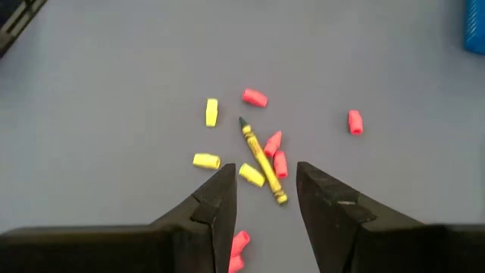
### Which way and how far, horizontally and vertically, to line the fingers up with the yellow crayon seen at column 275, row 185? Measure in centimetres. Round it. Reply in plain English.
Lining up the fingers on the yellow crayon seen at column 275, row 185 means moving them 2 cm to the right and 6 cm down.

